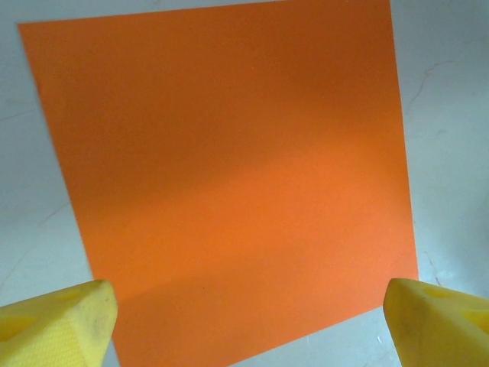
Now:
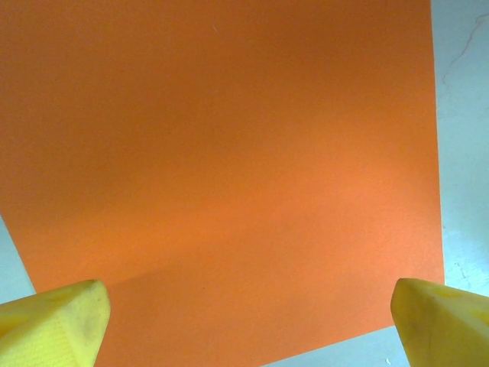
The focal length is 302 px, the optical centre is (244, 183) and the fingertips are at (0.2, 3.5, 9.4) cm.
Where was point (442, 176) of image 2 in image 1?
[411, 182]
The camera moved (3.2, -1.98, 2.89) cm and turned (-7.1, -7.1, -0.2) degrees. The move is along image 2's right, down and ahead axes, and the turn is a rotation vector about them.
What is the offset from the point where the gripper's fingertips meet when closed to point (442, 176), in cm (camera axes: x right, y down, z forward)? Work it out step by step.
Same point in image 1: (411, 182)
Lens distortion: small
With the camera's turn undone = (411, 182) rotated by (7.1, 7.1, 0.2) degrees = (466, 143)
Shift in y = 143 - 176 = -33 px
Pixels from centre = 143 - 183 = -40 px
Depth = (focal length * move down - pixels from centre * move ahead) / shift = (302 * (-1.98) - (-40) * 2.89) / (-33) = (-597.96 - (-115.6)) / (-33) = -482.36 / (-33) = 14.6 cm
Right of the camera = (x - centre x) * depth / focal length = (442 - 244) * 14.6 / 302 = 9.6 cm
Down from the camera = (y - centre y) * depth / focal length = (176 - 183) * 14.6 / 302 = -0.3 cm
Offset = (right, down, depth) - fingertips = (9.6, -0.3, 14.6) - (0.2, 3.5, 9.4) = (9.4, -3.8, 5.2) cm
Would the fingertips close on that exact spot? no
